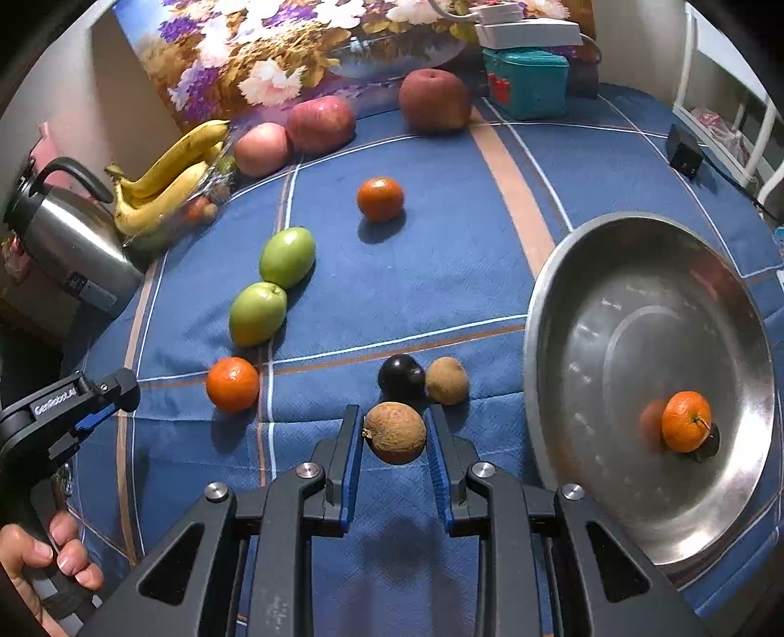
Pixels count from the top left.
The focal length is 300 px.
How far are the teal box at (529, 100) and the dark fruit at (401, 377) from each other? 0.314 metres
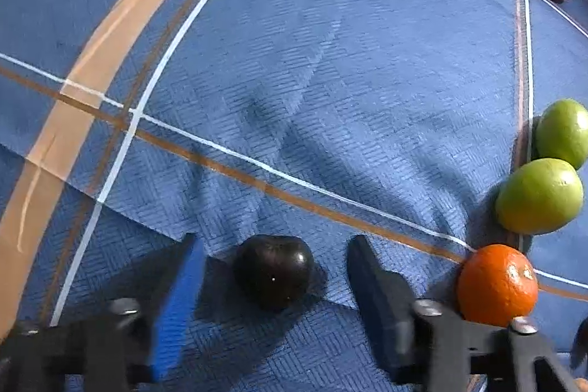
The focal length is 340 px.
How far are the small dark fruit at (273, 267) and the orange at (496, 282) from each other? 0.088 metres
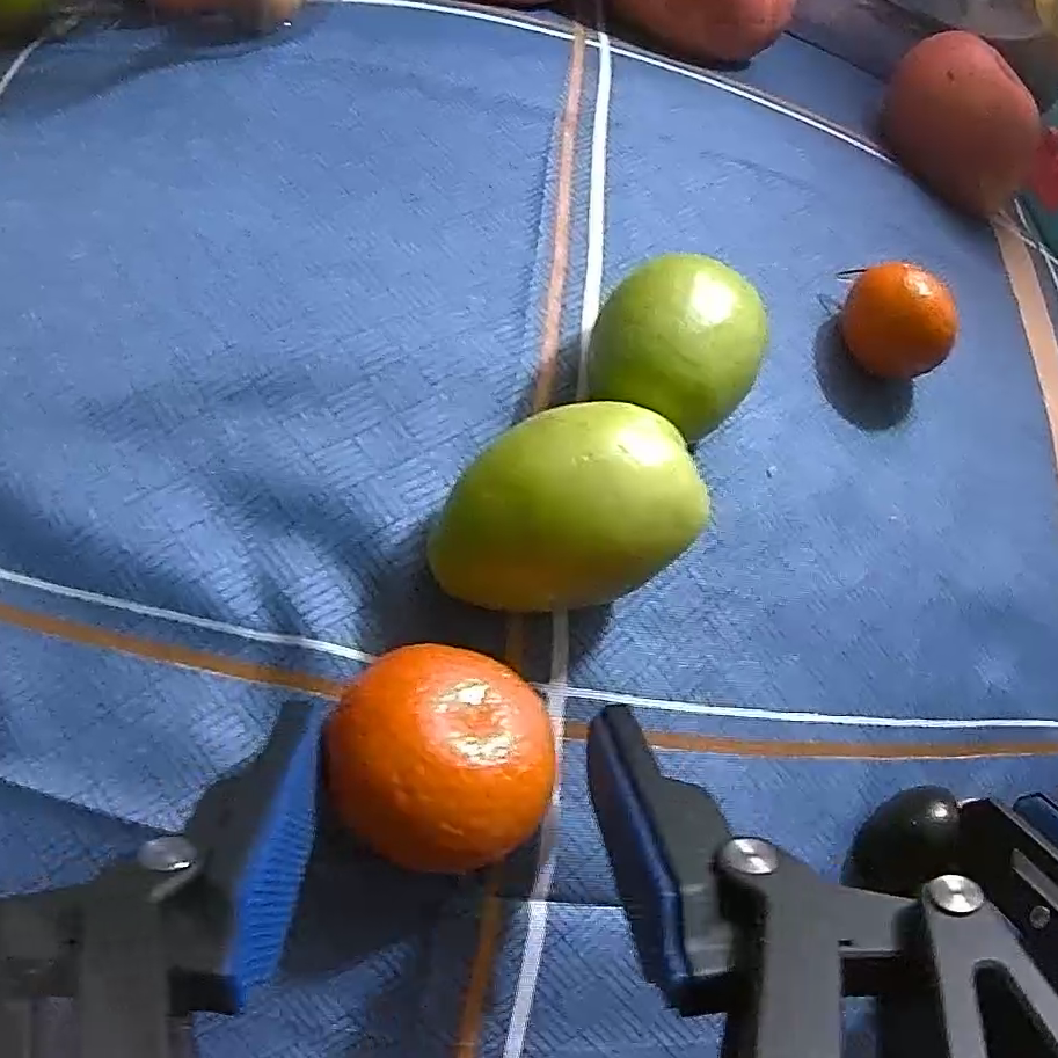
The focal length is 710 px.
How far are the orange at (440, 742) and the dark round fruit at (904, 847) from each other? 0.114 metres
